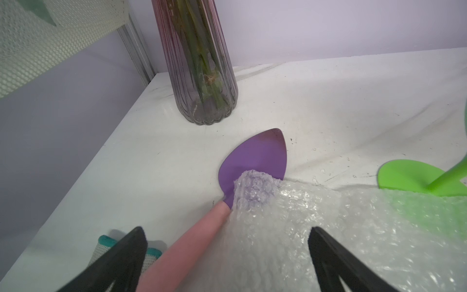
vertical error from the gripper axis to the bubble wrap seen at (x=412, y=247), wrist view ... 1.7 inches down
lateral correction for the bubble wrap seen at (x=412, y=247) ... right
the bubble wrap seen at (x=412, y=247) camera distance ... 5.3 inches
